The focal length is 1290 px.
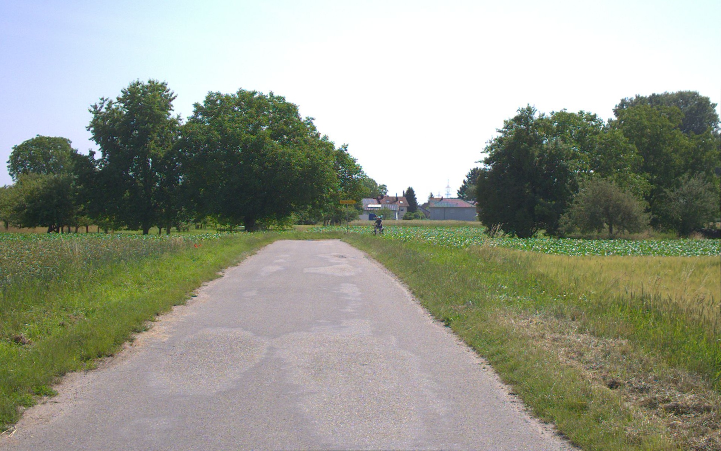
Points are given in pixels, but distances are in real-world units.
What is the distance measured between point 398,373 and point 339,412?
2.09 metres

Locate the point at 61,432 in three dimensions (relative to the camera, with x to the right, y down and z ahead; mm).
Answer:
(-1988, 1404, 8630)

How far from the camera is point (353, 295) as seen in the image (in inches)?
834

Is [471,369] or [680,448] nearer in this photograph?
[680,448]

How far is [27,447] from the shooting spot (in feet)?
26.4

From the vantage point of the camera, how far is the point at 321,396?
32.6ft

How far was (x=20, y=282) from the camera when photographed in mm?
16146

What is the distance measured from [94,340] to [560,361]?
483 centimetres

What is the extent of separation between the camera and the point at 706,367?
10443 mm

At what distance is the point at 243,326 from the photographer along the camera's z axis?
1563 centimetres

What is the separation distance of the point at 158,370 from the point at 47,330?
236 cm

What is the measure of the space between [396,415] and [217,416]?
1.29 meters

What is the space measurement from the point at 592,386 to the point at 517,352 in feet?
7.45

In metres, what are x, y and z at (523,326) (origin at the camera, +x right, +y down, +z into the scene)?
(1.83, 1.16, 14.28)

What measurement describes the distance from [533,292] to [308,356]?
21.7ft

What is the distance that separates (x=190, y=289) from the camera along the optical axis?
2133cm

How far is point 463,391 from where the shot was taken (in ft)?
34.3

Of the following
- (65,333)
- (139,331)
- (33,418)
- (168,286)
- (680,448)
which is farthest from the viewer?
(168,286)

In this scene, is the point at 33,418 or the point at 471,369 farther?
the point at 471,369

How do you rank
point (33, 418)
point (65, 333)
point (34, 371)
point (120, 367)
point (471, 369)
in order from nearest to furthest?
point (33, 418), point (34, 371), point (471, 369), point (120, 367), point (65, 333)

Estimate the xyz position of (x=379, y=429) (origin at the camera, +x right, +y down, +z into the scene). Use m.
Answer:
(0.15, 1.40, 8.69)

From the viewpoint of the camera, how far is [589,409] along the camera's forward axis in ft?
29.5
